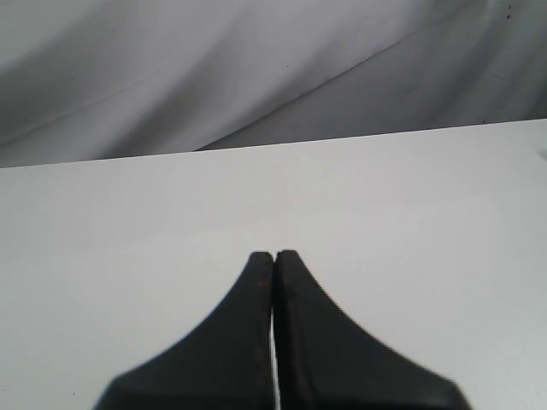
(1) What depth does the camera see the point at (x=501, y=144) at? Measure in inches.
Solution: 25.1in
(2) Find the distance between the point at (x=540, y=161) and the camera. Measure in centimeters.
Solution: 58.3cm
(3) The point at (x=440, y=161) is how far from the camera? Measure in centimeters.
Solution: 60.0cm
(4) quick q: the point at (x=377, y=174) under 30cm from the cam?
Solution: no
